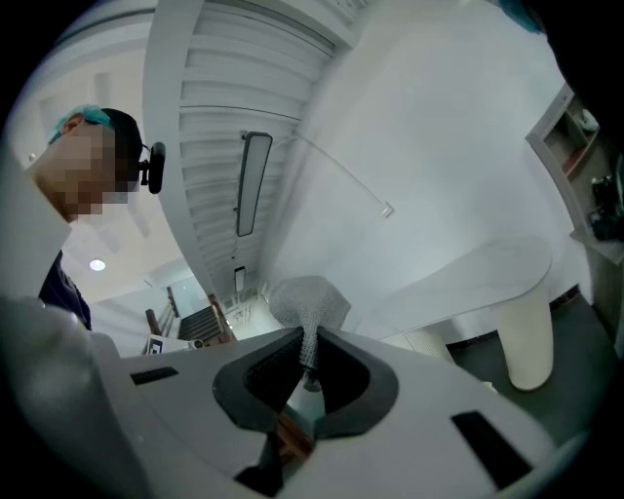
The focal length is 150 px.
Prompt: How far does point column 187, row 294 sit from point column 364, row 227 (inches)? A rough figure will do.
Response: 225 in.

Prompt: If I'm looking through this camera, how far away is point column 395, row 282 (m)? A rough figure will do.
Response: 1.10 m.

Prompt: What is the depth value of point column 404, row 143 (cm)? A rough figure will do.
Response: 73 cm.

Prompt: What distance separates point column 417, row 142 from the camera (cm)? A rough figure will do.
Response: 67 cm.

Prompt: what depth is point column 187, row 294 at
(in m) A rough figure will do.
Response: 4.05 m.

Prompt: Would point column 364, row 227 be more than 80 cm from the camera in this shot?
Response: Yes.

